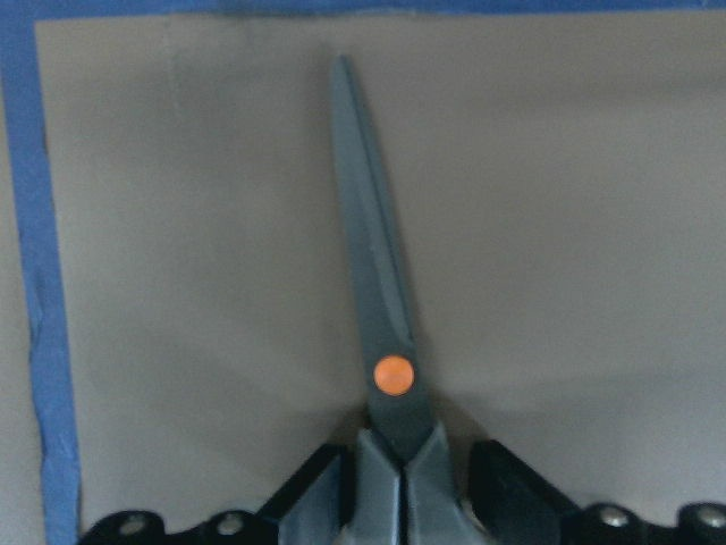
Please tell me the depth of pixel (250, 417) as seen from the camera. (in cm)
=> 14.3 cm
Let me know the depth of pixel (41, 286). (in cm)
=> 13.8 cm
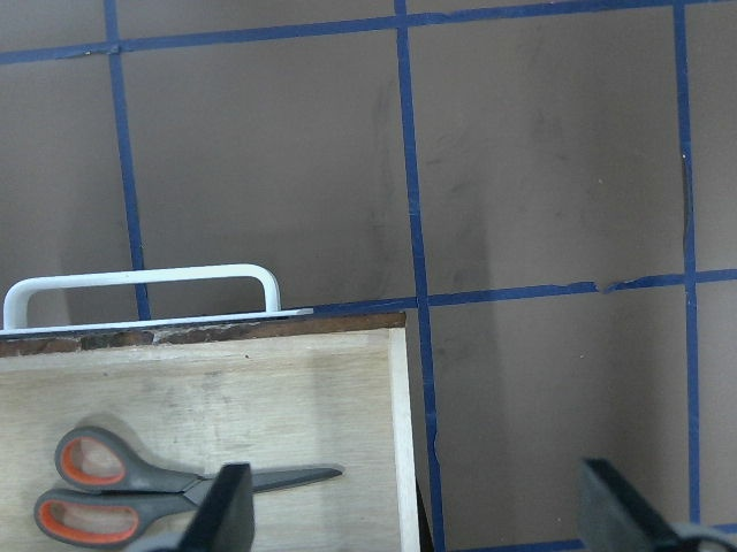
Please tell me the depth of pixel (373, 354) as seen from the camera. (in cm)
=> 36.1 cm
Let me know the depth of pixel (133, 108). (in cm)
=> 45.3 cm
